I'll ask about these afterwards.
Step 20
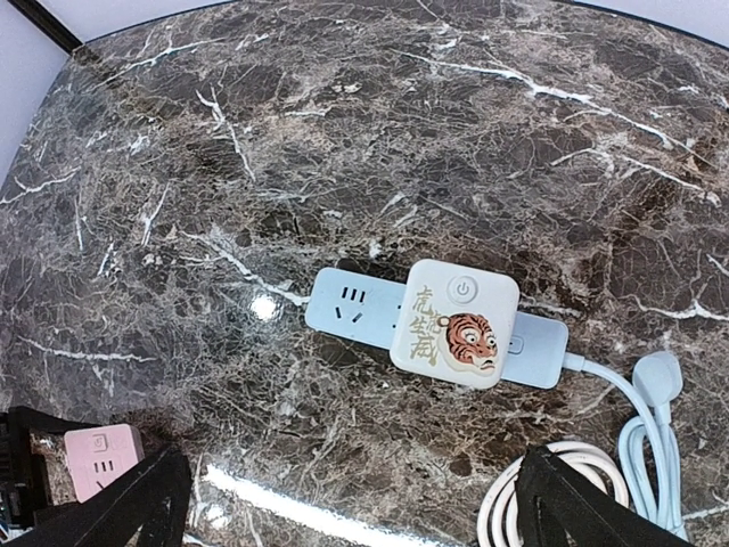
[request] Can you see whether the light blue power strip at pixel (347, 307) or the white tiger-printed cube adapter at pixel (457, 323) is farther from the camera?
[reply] The light blue power strip is the farther one.
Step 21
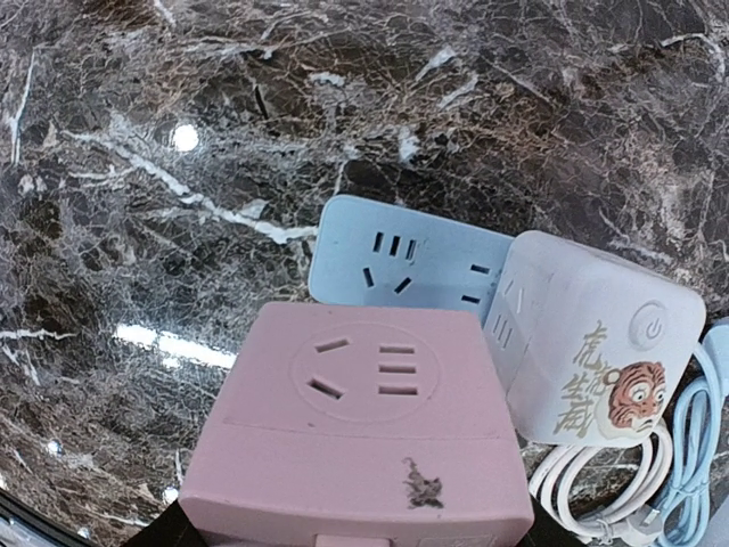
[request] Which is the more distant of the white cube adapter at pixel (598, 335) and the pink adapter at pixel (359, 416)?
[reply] It would be the white cube adapter.
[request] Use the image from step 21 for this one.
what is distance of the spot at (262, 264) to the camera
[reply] Somewhere near 7.1 inches.
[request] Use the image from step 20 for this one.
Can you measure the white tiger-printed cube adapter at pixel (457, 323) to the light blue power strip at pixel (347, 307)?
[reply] ~3.7 inches
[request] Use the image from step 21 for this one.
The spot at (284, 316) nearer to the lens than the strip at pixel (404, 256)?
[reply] yes
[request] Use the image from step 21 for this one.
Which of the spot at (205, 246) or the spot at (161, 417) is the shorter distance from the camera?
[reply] The spot at (205, 246), by the look of it.
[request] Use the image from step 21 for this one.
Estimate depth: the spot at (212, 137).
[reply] 6.6 inches.
